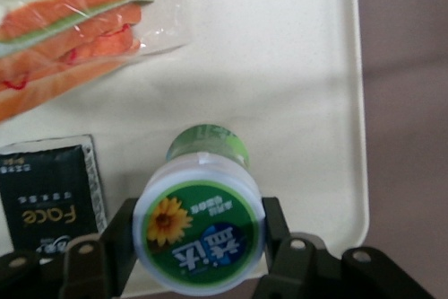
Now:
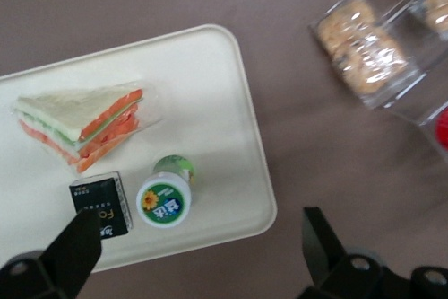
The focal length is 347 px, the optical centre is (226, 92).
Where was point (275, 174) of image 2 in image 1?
[371, 166]
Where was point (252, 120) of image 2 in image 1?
[349, 65]
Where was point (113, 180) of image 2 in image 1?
[81, 151]
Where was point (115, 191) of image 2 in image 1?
[82, 172]
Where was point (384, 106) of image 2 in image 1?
out of view
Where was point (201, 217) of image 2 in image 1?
hidden
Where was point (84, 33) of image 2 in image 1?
out of view
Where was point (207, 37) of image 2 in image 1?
out of view
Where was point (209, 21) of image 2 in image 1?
out of view
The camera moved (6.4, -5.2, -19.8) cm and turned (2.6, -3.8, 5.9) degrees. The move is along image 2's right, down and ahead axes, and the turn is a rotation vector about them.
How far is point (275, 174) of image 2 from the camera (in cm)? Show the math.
Same point in image 1: (371, 166)
Lens distortion: small
Without the rotation = (371, 166) rotated by (-2.6, 3.8, -5.9) degrees = (409, 168)
Shift in x = 409 − 275 = 134 px
Pixels from centre = 409 − 226 = 183 px
Depth = (focal length × move right − pixels from centre × move ahead) ÷ shift = (347 × 6.4 − 183 × (-19.8)) ÷ 134 = (2220.8 − (-3623.4)) ÷ 134 = 5844.2 ÷ 134 = 43.6 cm
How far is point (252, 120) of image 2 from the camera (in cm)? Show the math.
Same point in image 1: (349, 65)
Lens distortion: small
Without the rotation = (349, 65) rotated by (-2.6, 3.8, -5.9) degrees = (372, 66)
Shift in x = 372 − 252 = 120 px
Pixels from centre = 372 − 226 = 146 px
Depth = (focal length × move right − pixels from centre × move ahead) ÷ shift = (347 × 6.4 − 146 × (-19.8)) ÷ 120 = (2220.8 − (-2890.8)) ÷ 120 = 5111.6 ÷ 120 = 42.6 cm
